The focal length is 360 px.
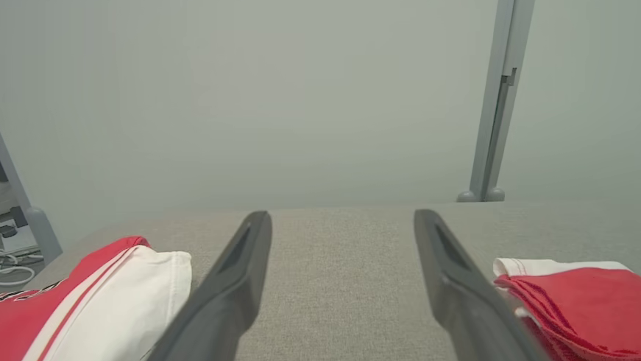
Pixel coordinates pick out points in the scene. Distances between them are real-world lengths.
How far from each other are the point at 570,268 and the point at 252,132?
1.998 ft

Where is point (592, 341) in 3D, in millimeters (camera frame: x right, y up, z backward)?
(156, -92, -186)

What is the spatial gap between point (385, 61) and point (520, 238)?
16.79 inches

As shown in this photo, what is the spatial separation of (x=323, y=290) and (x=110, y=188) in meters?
0.662

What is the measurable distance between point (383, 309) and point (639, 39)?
76.6 cm

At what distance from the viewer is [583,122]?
0.718 m

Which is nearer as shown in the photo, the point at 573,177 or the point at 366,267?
the point at 366,267

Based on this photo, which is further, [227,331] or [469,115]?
[469,115]

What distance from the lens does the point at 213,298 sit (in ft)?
0.246

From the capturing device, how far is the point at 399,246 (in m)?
0.390

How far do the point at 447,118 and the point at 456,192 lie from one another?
17.4 cm

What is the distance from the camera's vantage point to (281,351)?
273 mm

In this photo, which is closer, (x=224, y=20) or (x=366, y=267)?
(x=366, y=267)

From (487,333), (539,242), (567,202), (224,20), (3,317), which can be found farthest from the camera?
(224,20)

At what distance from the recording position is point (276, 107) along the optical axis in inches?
28.57

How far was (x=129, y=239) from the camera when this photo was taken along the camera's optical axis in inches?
14.11

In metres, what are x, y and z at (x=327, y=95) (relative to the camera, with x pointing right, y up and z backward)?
(0.018, 0.166, -0.712)

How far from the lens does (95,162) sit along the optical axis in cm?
78.5

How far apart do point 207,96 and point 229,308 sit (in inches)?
27.54

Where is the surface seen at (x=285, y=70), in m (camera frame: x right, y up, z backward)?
(-0.062, 0.208, -0.696)

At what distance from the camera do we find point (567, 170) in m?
0.766

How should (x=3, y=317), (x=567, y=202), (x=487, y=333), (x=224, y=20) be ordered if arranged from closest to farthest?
(x=487, y=333), (x=3, y=317), (x=567, y=202), (x=224, y=20)

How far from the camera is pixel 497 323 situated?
6.5cm
